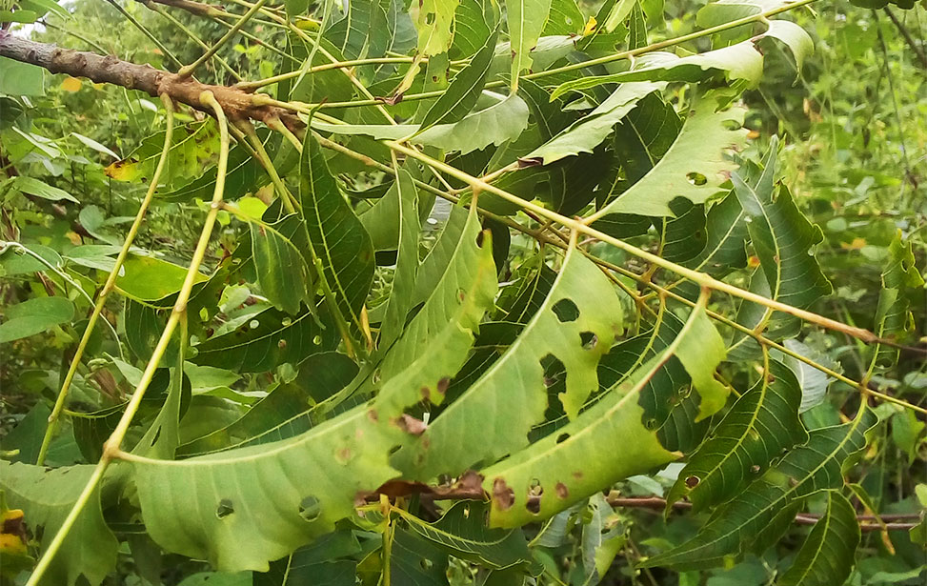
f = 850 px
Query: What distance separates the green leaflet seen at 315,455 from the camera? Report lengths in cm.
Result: The depth is 16.0 cm.
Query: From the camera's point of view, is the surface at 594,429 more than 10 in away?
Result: Nope
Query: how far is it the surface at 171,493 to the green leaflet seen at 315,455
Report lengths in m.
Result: They're about 0.031 m apart.
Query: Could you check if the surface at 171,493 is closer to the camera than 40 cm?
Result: Yep
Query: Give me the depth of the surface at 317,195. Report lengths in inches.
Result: 7.7 in or so.
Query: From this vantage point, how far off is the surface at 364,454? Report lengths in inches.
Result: It's 6.2 in away.
